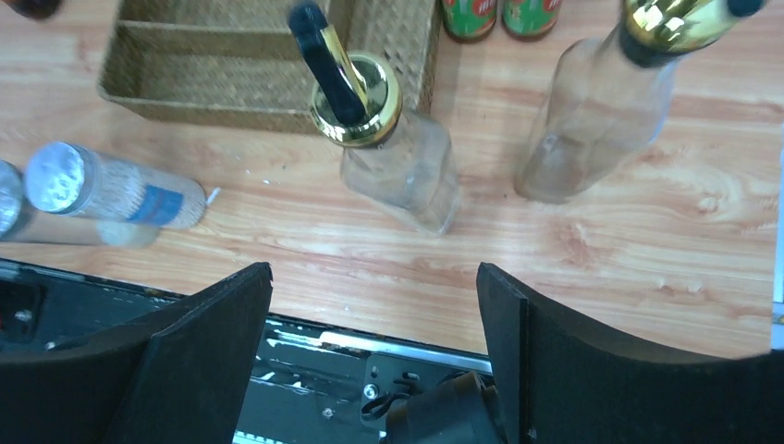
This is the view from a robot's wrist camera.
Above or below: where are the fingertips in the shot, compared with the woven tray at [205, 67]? The fingertips appear below the woven tray at [205, 67] in the shot.
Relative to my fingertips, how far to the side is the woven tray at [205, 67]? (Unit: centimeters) The lateral move that lines the hand up with the woven tray at [205, 67] is 21.4cm left.
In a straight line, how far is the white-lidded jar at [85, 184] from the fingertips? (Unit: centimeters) The distance from the fingertips to the white-lidded jar at [85, 184] is 28.5cm.
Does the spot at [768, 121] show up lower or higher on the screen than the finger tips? In the camera image, the spot at [768, 121] appears higher than the finger tips.
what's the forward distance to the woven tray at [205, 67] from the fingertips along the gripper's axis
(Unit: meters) The along-axis distance from the fingertips to the woven tray at [205, 67] works out to 0.362m.
